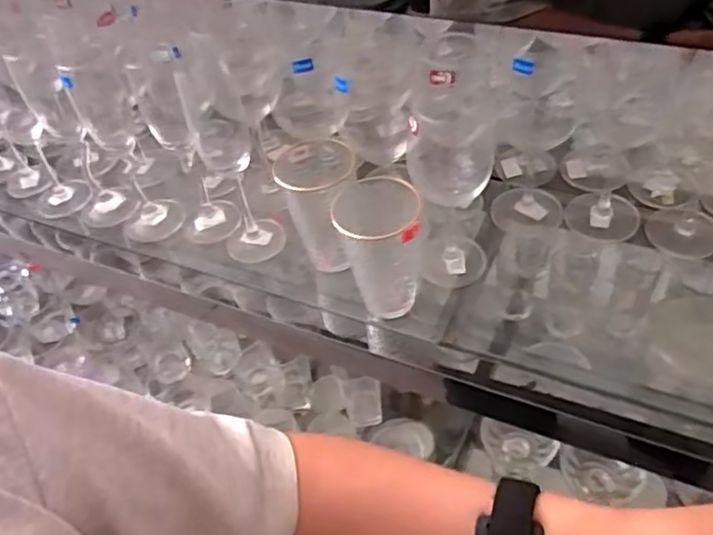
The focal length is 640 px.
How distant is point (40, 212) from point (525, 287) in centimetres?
74.3

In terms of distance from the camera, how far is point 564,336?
0.994 meters

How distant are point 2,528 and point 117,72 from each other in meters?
0.710

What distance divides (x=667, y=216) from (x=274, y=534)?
53.9 centimetres

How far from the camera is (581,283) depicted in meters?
1.023

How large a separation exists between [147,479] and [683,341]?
831mm

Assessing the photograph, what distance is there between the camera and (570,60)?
2.450ft

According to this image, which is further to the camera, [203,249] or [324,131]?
[203,249]

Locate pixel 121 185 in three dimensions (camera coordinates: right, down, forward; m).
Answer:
(-0.307, -0.109, 0.848)

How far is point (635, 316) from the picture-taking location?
0.945 meters

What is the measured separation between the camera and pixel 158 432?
1.021ft

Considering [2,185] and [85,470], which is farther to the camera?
[2,185]

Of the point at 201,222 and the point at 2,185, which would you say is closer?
the point at 201,222

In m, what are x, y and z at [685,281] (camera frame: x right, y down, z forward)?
(0.468, 0.019, 0.897)

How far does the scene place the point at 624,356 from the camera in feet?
3.142

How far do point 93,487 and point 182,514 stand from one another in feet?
0.200

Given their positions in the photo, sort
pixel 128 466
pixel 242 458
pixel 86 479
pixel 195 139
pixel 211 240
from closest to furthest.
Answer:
1. pixel 86 479
2. pixel 128 466
3. pixel 242 458
4. pixel 195 139
5. pixel 211 240

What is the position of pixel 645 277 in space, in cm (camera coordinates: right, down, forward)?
(42.2, 1.4, 92.3)

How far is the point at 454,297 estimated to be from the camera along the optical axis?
0.670m

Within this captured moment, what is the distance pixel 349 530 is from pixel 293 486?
0.040m

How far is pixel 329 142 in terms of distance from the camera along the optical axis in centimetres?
66.0

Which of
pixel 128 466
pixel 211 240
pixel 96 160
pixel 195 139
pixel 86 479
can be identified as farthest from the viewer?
pixel 96 160

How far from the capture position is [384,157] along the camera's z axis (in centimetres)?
62.8
